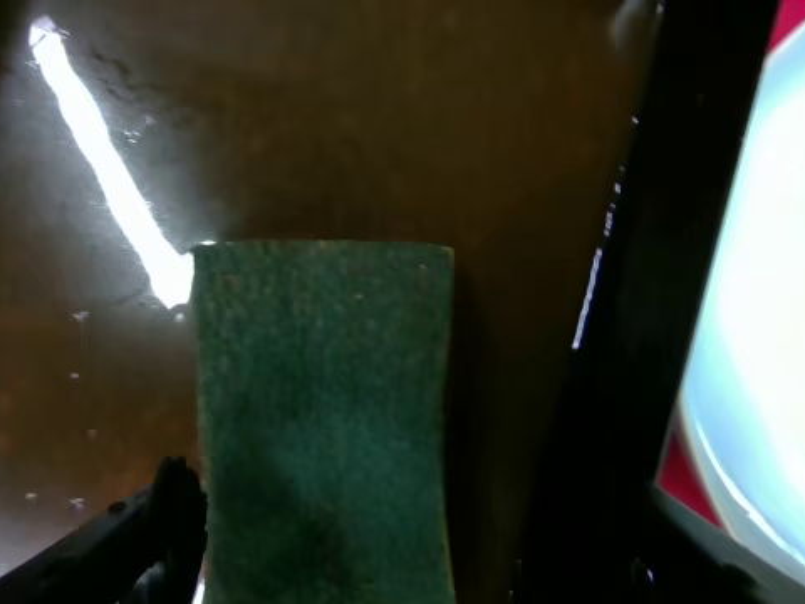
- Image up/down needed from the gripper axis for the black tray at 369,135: up
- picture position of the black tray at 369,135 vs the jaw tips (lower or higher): higher
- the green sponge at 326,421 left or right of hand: left
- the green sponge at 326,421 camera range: 4.3 inches
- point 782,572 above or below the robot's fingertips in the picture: below
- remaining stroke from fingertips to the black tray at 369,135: 2.9 inches
